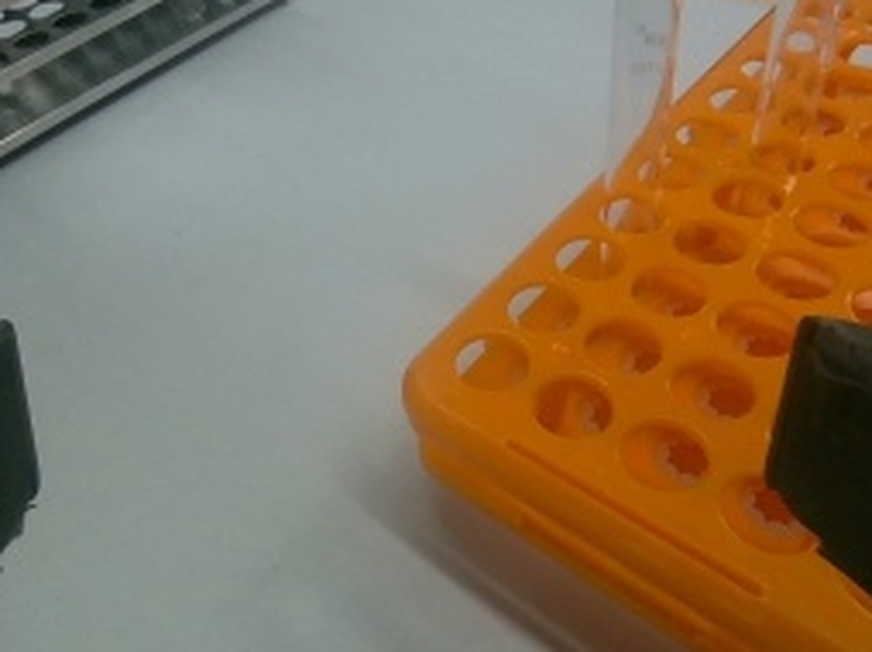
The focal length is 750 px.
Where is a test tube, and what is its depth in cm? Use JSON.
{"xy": [657, 15], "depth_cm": 17.4}
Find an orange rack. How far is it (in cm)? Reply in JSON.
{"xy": [592, 392], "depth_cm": 17.4}
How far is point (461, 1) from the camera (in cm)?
41.9
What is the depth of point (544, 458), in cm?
16.2
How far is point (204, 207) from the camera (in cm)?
32.6
